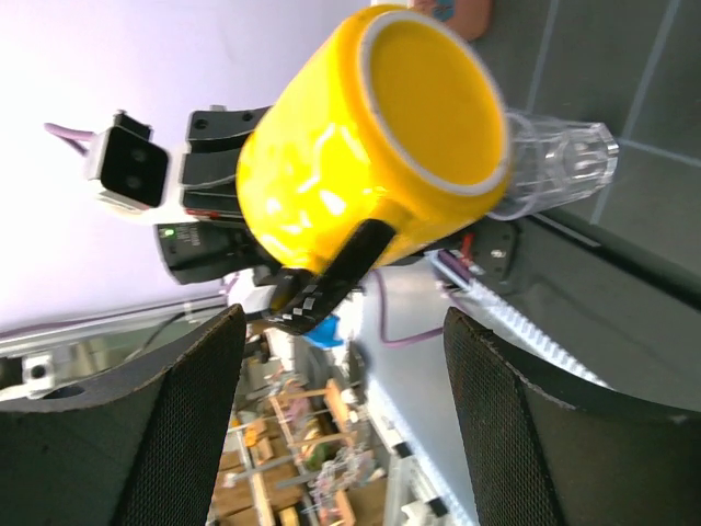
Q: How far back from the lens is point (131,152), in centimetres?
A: 25.6 centimetres.
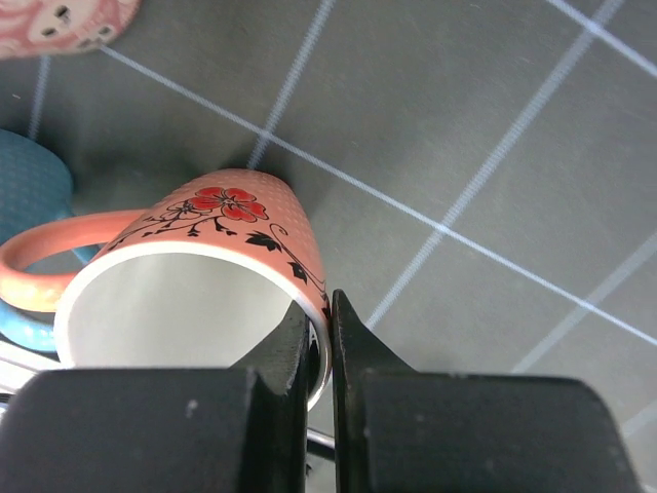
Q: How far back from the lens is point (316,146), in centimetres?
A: 19.7 centimetres.
